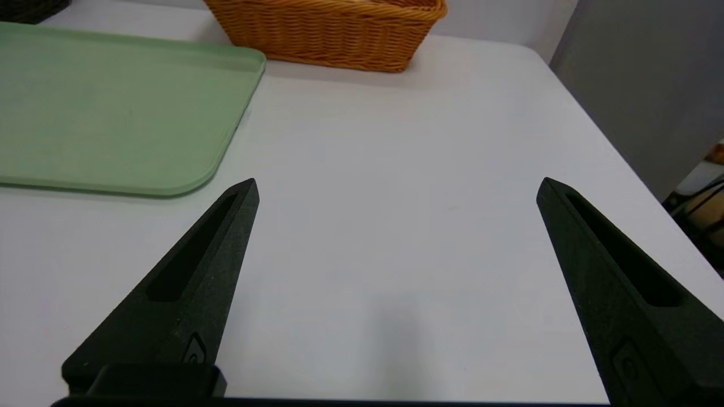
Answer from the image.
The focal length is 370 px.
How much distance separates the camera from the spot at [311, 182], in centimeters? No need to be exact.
approx. 31 centimeters
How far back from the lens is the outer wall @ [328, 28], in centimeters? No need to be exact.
approx. 43 centimeters
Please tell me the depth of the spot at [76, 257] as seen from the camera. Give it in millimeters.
approx. 236 millimeters
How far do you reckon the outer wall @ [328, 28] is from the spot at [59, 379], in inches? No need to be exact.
approx. 16 inches
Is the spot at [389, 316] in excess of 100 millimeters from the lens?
yes
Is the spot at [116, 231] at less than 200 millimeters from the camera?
no
